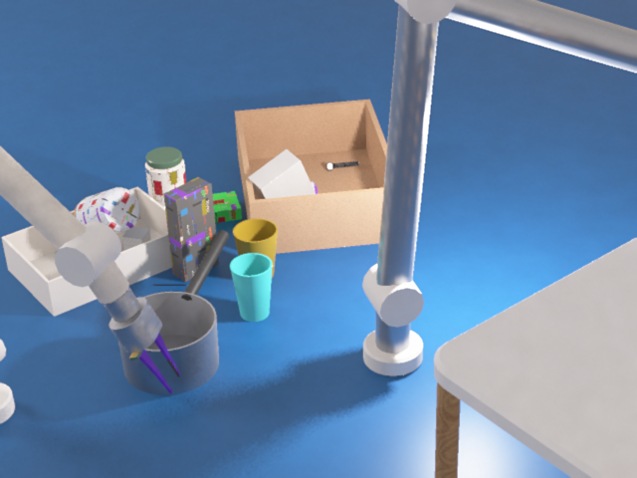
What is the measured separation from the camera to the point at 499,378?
4.372 feet

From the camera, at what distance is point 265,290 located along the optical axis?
2179 mm

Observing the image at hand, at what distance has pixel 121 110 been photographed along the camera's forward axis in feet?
9.723

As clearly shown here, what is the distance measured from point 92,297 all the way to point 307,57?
3.767 ft

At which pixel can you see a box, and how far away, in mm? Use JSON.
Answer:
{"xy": [282, 178], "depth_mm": 2388}

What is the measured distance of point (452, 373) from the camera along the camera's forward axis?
1.344m

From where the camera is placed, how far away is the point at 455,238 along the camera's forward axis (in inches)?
95.50

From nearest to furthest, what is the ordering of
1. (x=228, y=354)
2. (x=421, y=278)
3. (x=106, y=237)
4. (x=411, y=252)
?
(x=106, y=237)
(x=411, y=252)
(x=228, y=354)
(x=421, y=278)

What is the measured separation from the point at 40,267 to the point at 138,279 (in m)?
0.207

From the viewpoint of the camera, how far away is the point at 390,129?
186.6 centimetres

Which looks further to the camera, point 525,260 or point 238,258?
point 525,260

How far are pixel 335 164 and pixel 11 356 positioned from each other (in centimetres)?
85.7

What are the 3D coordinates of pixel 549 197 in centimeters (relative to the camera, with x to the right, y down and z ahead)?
(48.4, -8.6, 254.6)

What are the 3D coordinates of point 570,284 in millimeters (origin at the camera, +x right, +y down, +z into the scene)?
(306, 55, 1479)

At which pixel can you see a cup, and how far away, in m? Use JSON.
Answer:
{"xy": [252, 285], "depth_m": 2.159}

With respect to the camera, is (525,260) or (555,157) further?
(555,157)

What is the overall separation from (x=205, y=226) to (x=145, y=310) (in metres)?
0.596

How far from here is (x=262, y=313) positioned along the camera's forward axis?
2206mm

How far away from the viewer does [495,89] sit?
9.814 ft
